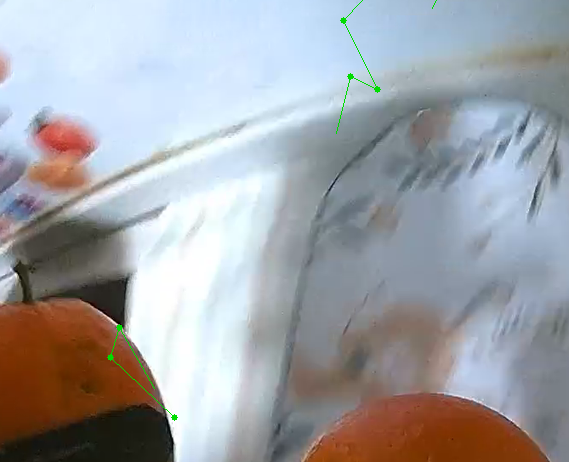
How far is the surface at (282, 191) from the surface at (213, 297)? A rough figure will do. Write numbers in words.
three inches
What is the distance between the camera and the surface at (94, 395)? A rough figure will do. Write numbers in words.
five inches
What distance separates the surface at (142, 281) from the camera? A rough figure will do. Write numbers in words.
sixteen inches
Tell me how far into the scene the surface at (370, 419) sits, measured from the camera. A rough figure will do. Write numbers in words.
four inches
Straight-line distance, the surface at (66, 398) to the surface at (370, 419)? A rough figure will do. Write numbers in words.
three inches
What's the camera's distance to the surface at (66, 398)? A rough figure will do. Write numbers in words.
four inches
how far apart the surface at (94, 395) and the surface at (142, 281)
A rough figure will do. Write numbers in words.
twelve inches
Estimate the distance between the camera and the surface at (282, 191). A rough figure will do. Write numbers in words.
fourteen inches
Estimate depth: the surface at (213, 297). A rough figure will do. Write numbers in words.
fourteen inches
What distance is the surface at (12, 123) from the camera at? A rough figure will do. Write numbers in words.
fifteen inches
